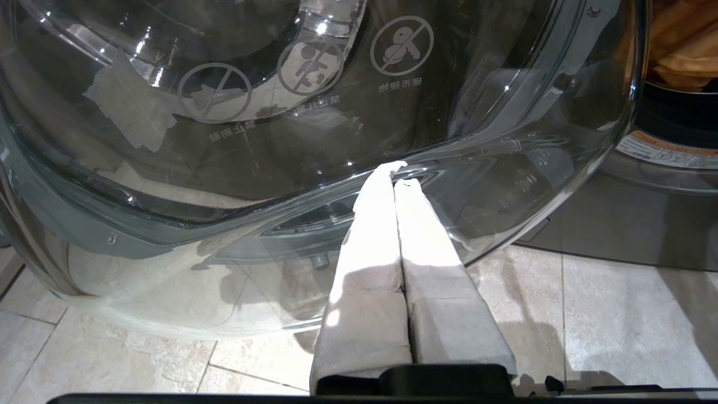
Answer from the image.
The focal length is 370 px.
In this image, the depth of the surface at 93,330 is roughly 77.9 cm.
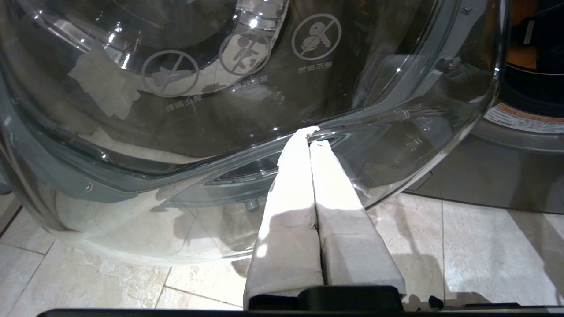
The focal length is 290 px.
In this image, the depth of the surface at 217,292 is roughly 70.4 cm.
